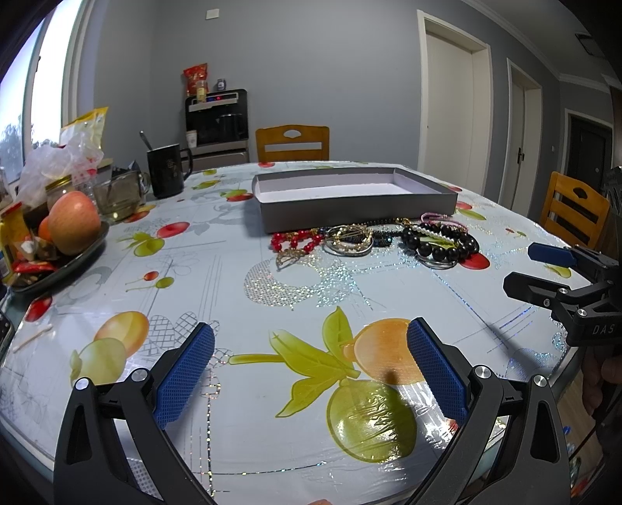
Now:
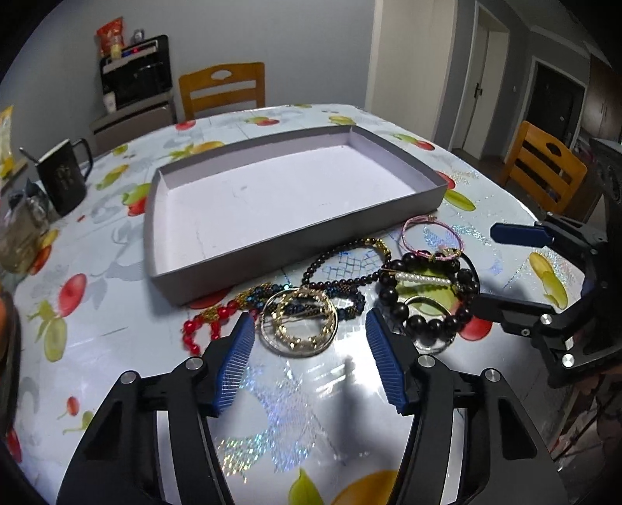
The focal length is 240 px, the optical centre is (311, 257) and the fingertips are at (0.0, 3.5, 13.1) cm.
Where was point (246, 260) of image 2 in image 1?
[317, 213]
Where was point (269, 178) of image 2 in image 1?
[334, 193]
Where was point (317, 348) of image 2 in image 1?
[359, 251]
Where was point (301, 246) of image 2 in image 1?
[352, 214]
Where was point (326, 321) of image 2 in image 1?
[366, 240]
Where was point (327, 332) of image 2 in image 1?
[367, 245]
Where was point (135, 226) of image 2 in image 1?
[234, 205]
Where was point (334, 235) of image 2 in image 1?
[375, 210]
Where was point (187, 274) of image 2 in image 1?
[284, 208]
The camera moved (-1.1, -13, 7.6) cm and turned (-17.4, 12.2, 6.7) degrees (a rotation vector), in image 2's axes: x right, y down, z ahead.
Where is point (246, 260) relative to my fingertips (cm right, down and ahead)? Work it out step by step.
Same point in image 1: (317, 213)
Lens distortion: small
Without the rotation = (317, 213) rotated by (17.4, -12.2, -6.7) degrees = (252, 131)
Parallax in y = 131 - 260 = -129 px
Pixels from centre = 131 - 257 = -126 px
Depth = (focal length · move down - pixels from centre · move ahead) / parallax = (240 · (-13) - (-126) · 7.6) / (-129) = (-3120 - (-957.6)) / (-129) = -2162.4 / (-129) = 16.8 cm
Right of the camera = (x - centre x) · depth / focal length = (246 - 311) · 16.8 / 240 = -4.5 cm
Down from the camera = (y - centre y) · depth / focal length = (260 - 257) · 16.8 / 240 = 0.2 cm
From the fingertips = (right, down, depth) - fingertips = (-4.5, 0.2, 16.8) - (0.0, 3.5, 13.1) = (-4.5, -3.3, 3.7) cm
Between the fingers? no
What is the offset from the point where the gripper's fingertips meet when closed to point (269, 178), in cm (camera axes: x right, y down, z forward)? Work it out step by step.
Same point in image 1: (334, 193)
Lens distortion: small
Without the rotation = (334, 193) rotated by (17.4, -12.2, -6.7) degrees = (268, 105)
Parallax in y = 105 - 178 = -73 px
Pixels from centre = 105 - 257 = -152 px
Depth = (focal length · move down - pixels from centre · move ahead) / parallax = (240 · (-13) - (-152) · 7.6) / (-73) = (-3120 - (-1155.2)) / (-73) = -1964.8 / (-73) = 26.9 cm
Right of the camera ≈ -4.9 cm
Down from the camera ≈ -9.3 cm
From the fingertips = (right, down, depth) - fingertips = (-4.9, -9.3, 26.9) - (0.0, 3.5, 13.1) = (-4.9, -12.8, 13.8) cm
Between the fingers? no
